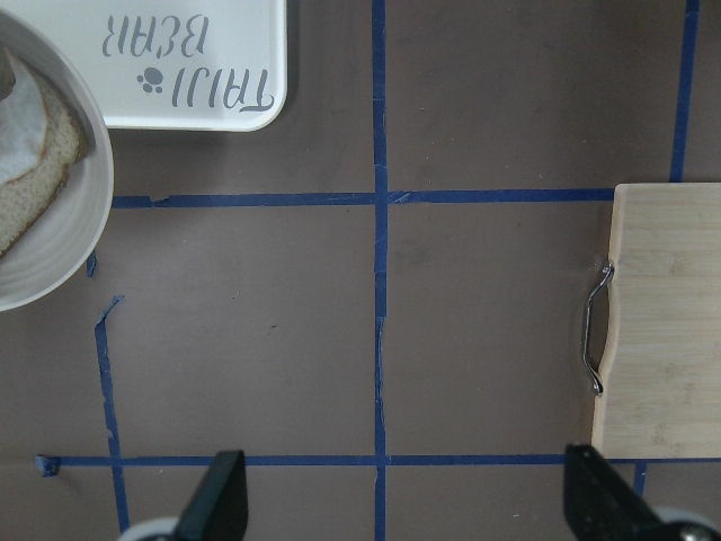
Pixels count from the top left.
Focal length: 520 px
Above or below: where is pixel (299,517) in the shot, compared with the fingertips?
below
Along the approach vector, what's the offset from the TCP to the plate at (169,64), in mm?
266 millimeters
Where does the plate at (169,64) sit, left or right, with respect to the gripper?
left
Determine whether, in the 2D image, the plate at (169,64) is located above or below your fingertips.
above
